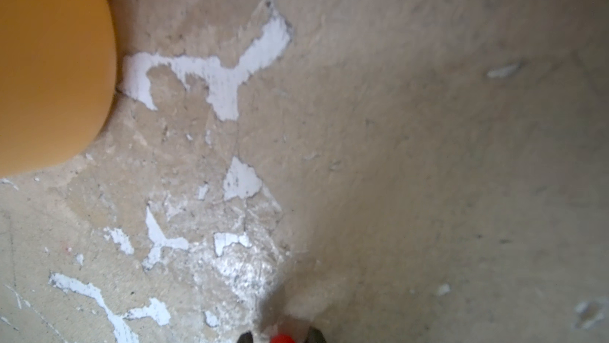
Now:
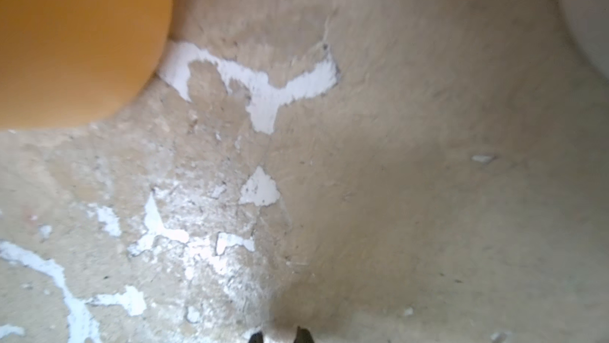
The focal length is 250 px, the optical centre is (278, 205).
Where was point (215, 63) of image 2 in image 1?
[168, 64]
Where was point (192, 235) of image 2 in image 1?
[191, 241]
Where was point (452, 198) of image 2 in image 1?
[471, 136]
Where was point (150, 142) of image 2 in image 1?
[135, 159]
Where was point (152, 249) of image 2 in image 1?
[161, 261]
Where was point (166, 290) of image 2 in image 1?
[182, 297]
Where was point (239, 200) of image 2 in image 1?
[224, 197]
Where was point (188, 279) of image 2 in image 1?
[198, 285]
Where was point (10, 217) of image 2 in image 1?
[54, 252]
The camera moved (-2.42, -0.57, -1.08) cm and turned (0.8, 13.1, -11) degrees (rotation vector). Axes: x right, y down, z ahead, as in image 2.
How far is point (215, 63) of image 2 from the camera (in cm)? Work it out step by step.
In image 1: (168, 64)
Lens distortion: small, but non-square pixels can throw off triangulation
Depth by eye: about 8.5 cm
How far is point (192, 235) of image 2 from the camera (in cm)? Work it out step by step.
In image 1: (191, 241)
Lens distortion: small
With the camera's turn undone = (191, 241) rotated by (-0.8, -13.1, 11) degrees = (114, 224)
Parallax in x = 114 - 192 = -78 px
Pixels from centre = 114 - 278 = -164 px
Depth = (focal length * move right - pixels from centre * move ahead) / parallax = (250 * (-2.42) - (-164) * (-1.08)) / (-78) = (-605 - 177.12) / (-78) = -782.12 / (-78) = 10.0 cm
